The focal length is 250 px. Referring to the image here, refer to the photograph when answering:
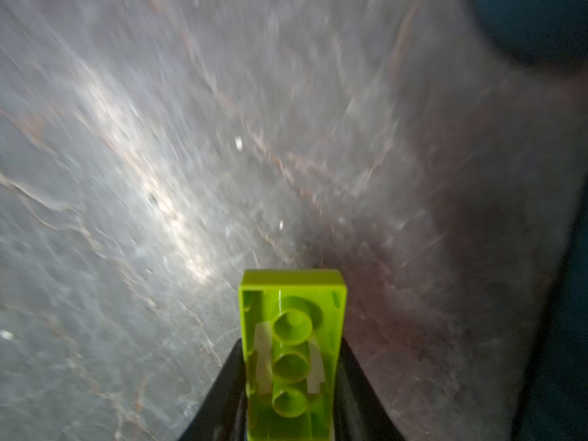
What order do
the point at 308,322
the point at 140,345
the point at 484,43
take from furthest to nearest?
the point at 140,345
the point at 484,43
the point at 308,322

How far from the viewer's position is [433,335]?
131mm

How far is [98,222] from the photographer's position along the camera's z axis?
0.359 feet

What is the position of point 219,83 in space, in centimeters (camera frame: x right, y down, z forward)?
(-3.1, -5.3, 10.0)

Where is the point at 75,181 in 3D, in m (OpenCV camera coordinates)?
(-0.097, -0.016, 0.105)

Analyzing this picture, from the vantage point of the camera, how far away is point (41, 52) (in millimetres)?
93

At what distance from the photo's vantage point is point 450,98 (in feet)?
0.347

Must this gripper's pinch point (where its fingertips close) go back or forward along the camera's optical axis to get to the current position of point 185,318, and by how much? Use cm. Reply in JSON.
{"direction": "forward", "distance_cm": 2.6}

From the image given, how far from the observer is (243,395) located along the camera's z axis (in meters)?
0.073

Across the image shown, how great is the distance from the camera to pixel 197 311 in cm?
12.1

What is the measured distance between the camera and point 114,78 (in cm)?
9.7

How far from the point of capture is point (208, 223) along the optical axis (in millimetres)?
112

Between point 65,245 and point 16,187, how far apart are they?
1.21 inches

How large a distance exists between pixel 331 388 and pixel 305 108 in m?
0.097

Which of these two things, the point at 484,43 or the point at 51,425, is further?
the point at 51,425

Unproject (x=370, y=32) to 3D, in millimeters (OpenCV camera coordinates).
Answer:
(31, -71, 99)

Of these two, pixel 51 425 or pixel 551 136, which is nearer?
pixel 551 136

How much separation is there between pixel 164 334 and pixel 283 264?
2.73 inches

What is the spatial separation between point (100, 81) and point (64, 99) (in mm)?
17

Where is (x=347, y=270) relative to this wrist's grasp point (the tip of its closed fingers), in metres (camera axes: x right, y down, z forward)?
(0.030, -0.026, 0.025)

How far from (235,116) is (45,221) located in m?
0.098

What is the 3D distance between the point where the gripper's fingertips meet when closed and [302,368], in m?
0.017

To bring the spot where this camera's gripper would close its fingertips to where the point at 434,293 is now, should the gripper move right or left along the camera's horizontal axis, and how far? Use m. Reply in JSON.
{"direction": "right", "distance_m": 0.074}

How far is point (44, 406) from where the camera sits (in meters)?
0.129

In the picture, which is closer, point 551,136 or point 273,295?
point 273,295

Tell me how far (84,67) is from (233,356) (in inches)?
4.72

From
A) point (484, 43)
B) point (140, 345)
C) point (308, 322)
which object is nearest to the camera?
point (308, 322)
